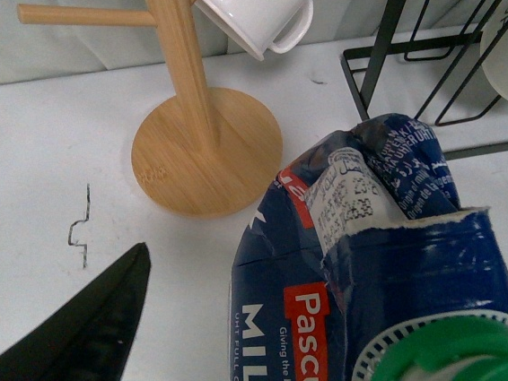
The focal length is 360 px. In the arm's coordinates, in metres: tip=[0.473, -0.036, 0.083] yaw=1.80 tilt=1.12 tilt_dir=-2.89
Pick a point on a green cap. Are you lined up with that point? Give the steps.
Green cap: at (442, 354)
Going straight down, the gripper lands at: (273, 276)
Offset right in the picture ≈ 0.020 m
Offset up in the picture ≈ -0.033 m
Picture right, in the arm's axes = (cos(yaw), sin(yaw)) = (cos(1.80), sin(1.80)) = (-0.227, 0.974)
Picture up, in the arm's axes = (-sin(yaw), cos(yaw)) = (-0.974, -0.227)
Move = offset right × picture right + offset up × picture up = 0.020 × (-0.227, 0.974) + (-0.033) × (-0.974, -0.227) = (0.028, 0.027) m
New position = tip + move = (0.473, -0.036) + (0.028, 0.027) = (0.501, -0.009) m
Length of the move = √(0.028² + 0.027²) = 0.039 m
Lined up (within 0.02 m)? 0.039 ≥ 0.02, so no
